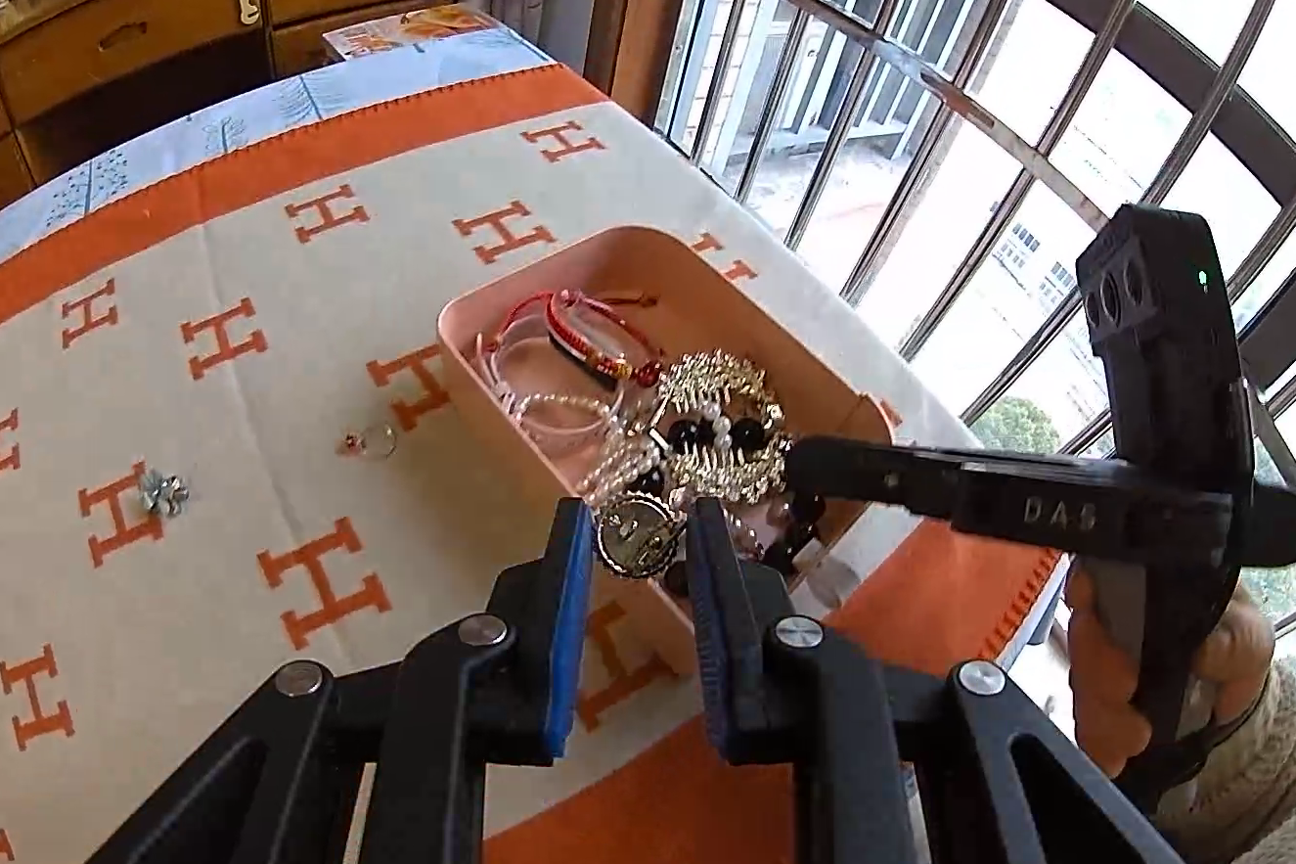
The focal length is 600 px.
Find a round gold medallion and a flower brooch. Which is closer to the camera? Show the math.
Round gold medallion: pixel (632, 535), depth ~ 12.6 cm
Flower brooch: pixel (162, 490), depth ~ 20.8 cm
Comparison: 12.6 < 20.8
Answer: round gold medallion
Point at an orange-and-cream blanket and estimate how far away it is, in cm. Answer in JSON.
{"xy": [240, 250], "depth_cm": 30.5}
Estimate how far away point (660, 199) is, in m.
0.388
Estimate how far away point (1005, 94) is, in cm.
48.3
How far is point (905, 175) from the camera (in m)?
0.624
